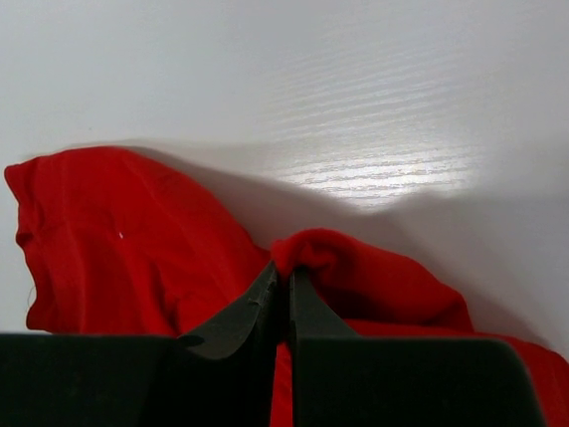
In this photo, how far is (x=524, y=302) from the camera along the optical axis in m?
0.18

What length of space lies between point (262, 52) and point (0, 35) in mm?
315

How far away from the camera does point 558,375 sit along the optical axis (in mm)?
172

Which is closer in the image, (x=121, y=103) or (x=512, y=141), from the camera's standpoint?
(x=512, y=141)

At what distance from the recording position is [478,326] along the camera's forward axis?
0.641 feet

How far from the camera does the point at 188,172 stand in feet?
0.94

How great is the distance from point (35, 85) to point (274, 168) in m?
0.28

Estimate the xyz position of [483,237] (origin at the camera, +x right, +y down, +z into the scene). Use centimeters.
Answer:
(9.9, 1.2, 18.8)

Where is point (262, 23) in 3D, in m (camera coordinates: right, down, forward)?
(-0.013, -0.114, 0.236)

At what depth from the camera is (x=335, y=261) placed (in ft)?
0.49

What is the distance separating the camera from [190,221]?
252mm

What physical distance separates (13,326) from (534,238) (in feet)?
1.81

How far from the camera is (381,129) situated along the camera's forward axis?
0.21 meters

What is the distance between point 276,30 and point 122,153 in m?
0.15

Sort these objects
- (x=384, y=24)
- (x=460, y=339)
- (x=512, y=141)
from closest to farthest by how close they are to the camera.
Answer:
(x=460, y=339)
(x=512, y=141)
(x=384, y=24)

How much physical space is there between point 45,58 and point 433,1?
339 mm

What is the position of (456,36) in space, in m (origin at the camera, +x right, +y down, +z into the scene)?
(0.081, -0.084, 0.182)

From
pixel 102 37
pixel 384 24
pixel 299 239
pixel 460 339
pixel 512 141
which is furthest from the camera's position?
pixel 102 37

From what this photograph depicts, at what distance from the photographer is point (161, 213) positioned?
0.930ft

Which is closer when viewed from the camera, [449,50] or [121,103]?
[449,50]

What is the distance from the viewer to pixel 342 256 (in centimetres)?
15.2

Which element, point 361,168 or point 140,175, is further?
point 140,175

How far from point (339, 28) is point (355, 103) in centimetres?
4.1
